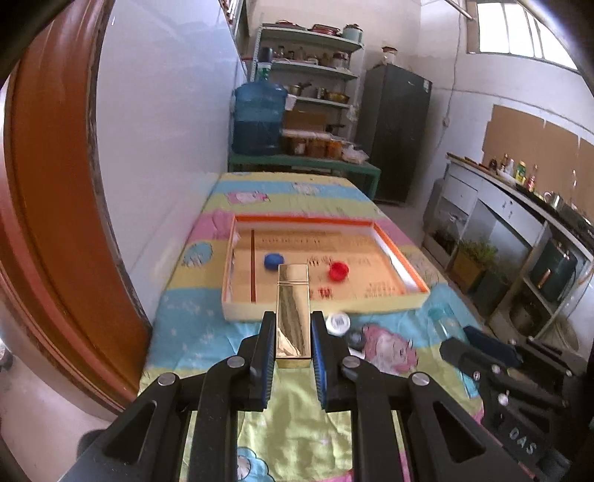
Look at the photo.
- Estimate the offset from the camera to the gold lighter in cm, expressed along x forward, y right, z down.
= (10.9, 0.0, 4.6)
